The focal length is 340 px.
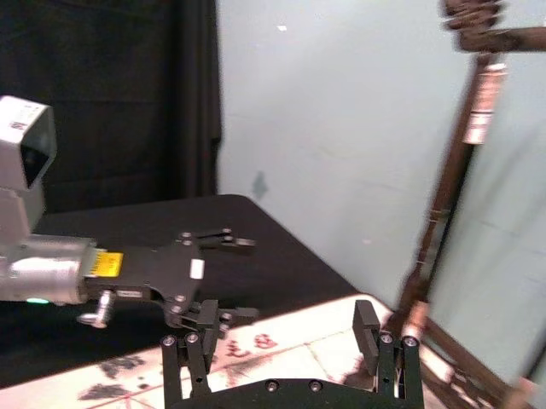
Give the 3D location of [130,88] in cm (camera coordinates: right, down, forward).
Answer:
(-35.8, -29.8, 85.1)

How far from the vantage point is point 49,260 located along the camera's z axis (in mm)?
273

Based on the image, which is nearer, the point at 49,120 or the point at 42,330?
the point at 49,120

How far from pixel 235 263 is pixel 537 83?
17.52 inches

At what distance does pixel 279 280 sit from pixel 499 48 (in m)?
0.397

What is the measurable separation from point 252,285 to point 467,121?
0.362 metres

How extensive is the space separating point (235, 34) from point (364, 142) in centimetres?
51.6

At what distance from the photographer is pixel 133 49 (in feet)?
2.695

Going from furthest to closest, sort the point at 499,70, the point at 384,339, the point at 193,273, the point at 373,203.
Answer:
the point at 373,203
the point at 193,273
the point at 499,70
the point at 384,339

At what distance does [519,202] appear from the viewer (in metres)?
0.320

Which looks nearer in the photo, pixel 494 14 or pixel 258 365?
pixel 494 14

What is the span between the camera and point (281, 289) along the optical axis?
1.653 feet

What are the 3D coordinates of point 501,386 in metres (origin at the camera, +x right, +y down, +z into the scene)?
(0.168, 0.133, 0.243)

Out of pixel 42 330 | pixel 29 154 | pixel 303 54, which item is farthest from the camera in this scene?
pixel 303 54

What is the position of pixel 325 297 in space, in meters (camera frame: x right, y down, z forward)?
(0.080, 0.137, 0.492)

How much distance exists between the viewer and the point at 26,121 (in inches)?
7.47

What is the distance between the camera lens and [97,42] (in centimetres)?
77.1

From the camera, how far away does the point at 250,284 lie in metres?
0.509

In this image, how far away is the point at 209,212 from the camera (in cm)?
73.5

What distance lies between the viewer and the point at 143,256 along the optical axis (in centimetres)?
31.0

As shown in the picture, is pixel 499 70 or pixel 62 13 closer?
pixel 499 70

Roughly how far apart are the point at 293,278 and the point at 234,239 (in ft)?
0.694

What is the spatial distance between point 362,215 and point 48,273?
1.315 ft
